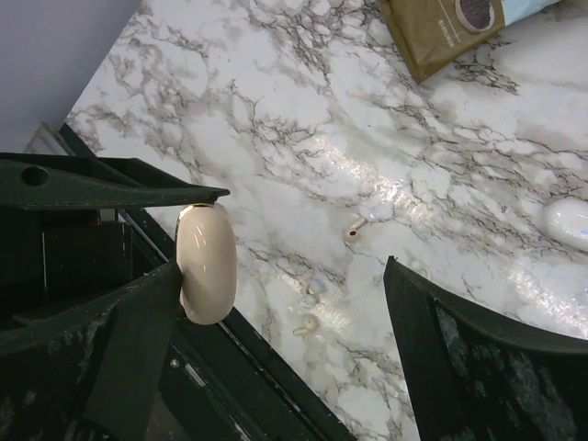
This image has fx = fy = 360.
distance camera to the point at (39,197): 15.1 centimeters
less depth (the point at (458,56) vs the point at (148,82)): the point at (458,56)
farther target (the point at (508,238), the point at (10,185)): the point at (508,238)
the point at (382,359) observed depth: 37.4 centimeters
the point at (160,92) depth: 53.6 centimeters
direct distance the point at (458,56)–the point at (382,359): 31.6 centimeters
